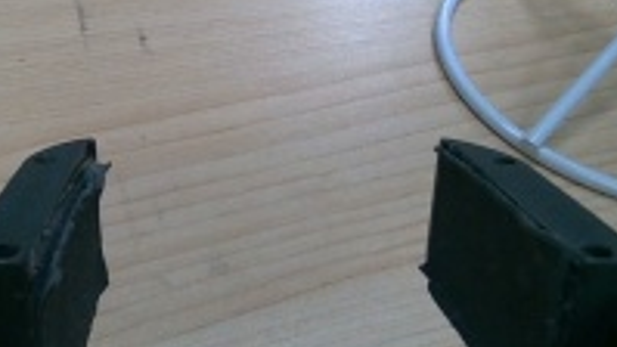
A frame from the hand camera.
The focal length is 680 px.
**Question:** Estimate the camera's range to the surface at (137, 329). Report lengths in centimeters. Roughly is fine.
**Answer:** 18 cm

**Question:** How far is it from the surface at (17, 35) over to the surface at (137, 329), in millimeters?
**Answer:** 130 mm

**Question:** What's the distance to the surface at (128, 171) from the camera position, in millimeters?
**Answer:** 208 mm

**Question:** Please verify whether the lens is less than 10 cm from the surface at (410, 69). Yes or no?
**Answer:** No

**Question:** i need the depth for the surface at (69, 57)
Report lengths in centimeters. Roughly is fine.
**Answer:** 24 cm

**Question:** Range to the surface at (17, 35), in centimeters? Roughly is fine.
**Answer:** 24 cm

